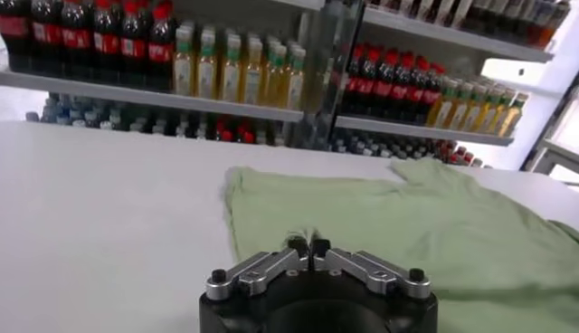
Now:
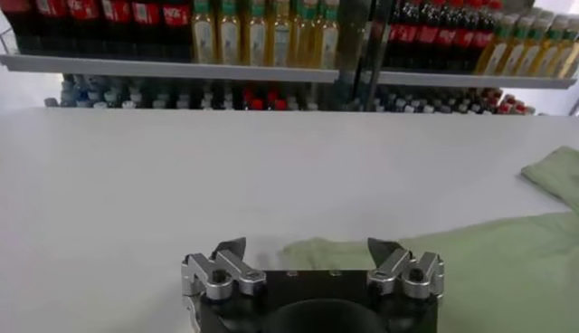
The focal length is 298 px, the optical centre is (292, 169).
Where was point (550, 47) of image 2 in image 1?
[489, 109]
